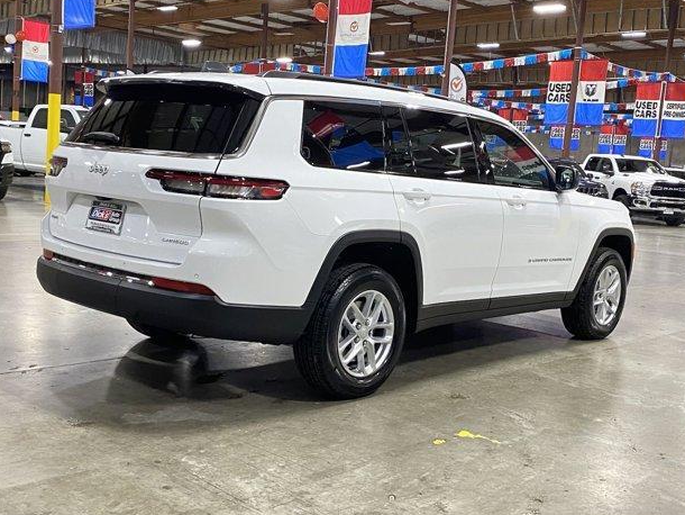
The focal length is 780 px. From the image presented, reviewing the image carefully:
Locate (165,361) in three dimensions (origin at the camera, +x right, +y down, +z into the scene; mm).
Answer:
(-1170, 687, 5148)

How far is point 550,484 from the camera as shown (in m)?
3.58

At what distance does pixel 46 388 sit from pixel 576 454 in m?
2.93

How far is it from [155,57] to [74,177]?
39.8m

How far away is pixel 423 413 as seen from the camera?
447cm

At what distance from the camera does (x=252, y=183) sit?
154 inches

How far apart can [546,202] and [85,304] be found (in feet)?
11.1

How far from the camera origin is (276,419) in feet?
13.7

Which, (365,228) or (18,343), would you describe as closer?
(365,228)

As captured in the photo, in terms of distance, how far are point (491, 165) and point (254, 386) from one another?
2.22 meters

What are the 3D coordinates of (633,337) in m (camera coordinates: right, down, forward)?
(2.60, 0.72, 6.97)

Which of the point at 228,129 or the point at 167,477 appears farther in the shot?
the point at 228,129

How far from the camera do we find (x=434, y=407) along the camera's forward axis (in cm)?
459

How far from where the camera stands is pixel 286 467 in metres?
3.56

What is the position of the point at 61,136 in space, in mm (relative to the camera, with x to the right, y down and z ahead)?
(-6251, -2682, 17269)

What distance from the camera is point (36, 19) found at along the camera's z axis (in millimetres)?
34081

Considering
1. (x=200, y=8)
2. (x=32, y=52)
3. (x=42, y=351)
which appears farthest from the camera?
(x=200, y=8)

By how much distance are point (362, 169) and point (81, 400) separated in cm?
203

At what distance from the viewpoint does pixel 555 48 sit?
33559 millimetres

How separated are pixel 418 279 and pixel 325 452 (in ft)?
4.72

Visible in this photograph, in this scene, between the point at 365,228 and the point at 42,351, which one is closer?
the point at 365,228

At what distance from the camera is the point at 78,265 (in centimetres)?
442

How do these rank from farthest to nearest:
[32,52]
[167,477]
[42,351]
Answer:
[32,52]
[42,351]
[167,477]
